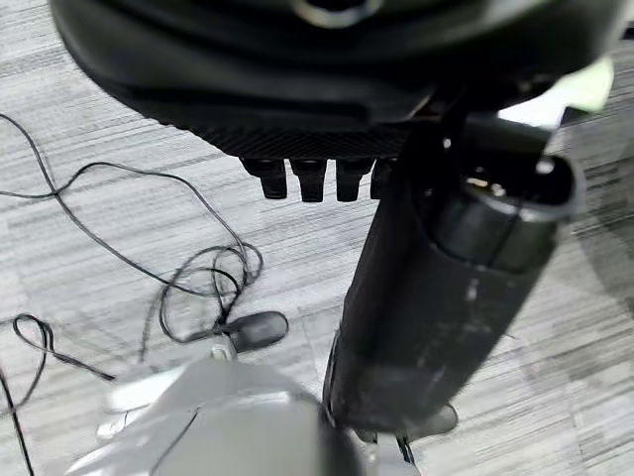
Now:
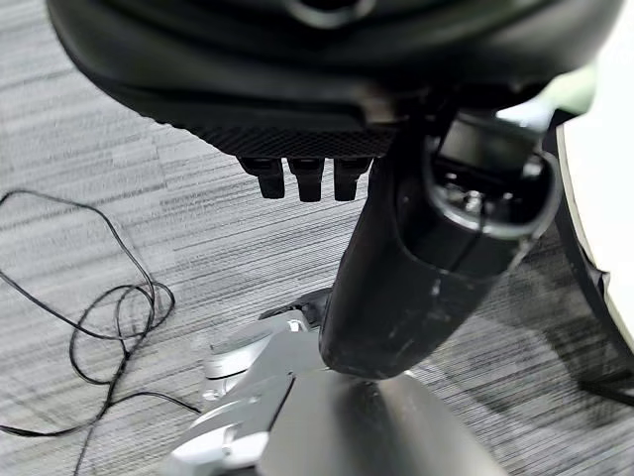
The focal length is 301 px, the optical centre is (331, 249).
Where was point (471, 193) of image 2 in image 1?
moved
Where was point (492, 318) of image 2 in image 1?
[577, 286]
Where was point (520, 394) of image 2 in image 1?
[601, 361]
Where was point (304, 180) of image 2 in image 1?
on the gripper
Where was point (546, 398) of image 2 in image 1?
[625, 365]
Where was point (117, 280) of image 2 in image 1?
[208, 240]
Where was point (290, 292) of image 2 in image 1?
hidden
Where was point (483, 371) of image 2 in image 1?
[567, 338]
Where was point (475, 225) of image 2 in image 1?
moved
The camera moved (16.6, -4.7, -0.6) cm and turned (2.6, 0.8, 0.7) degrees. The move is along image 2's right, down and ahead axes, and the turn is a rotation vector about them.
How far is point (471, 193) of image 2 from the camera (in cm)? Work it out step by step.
Match in image 1: it moved, so can't triangulate
Depth ≈ 5.5 cm
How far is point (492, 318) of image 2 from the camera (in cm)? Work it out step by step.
Match in image 1: (577, 286)
Lens distortion: small
Without the rotation = (577, 286) rotated by (-2.6, -0.8, -0.7) degrees = (572, 296)
Shift in x = 572 − 492 = 80 px
Pixels from centre = 572 − 331 = 241 px
Depth = (focal length × move right − pixels from centre × move ahead) / shift = (301 × 16.6 − 241 × (-0.6)) / 80 = (4996.6 − (-144.6)) / 80 = 5141.2 / 80 = 64.3 cm
